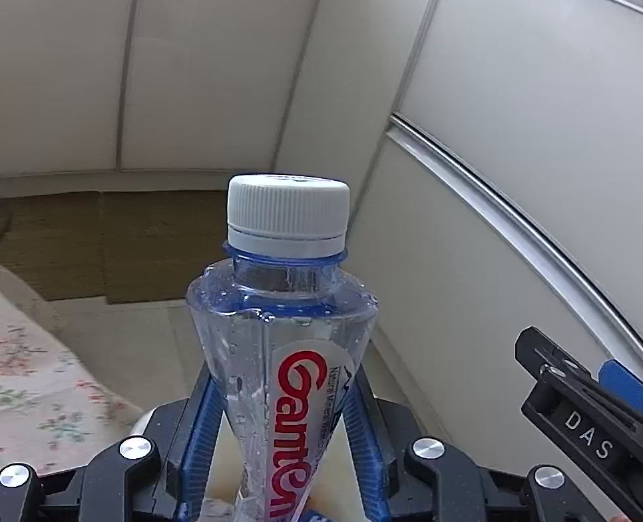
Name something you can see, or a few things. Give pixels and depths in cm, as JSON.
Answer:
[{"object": "bottle", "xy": [285, 389], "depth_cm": 8.8}]

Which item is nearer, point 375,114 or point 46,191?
point 375,114

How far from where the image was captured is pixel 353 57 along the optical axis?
712mm

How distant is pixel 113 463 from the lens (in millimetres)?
66

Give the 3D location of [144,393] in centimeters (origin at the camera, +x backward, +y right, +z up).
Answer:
(-56.2, -26.8, -20.3)

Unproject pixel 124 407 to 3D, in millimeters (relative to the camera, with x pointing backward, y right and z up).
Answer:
(-316, -172, -129)

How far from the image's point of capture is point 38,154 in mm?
743

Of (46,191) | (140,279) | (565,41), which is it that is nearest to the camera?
(565,41)

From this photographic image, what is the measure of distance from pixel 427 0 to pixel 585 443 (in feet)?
2.061

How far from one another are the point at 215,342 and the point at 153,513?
41mm

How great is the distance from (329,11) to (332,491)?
0.865 meters

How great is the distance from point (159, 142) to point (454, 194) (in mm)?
678

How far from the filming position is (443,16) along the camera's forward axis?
1.662 feet

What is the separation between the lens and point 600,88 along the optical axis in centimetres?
33.0

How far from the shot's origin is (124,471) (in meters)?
0.065

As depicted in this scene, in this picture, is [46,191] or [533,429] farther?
[46,191]

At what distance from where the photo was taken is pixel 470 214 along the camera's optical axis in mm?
513

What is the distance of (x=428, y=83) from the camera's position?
1.817ft
